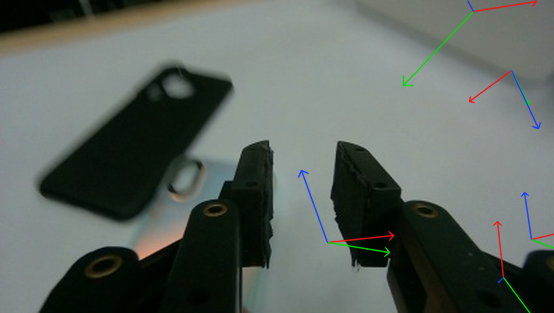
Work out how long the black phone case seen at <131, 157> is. Looks like 145 mm.
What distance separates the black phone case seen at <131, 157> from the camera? Close to 190 mm.
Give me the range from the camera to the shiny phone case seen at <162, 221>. Its depth is about 171 mm.
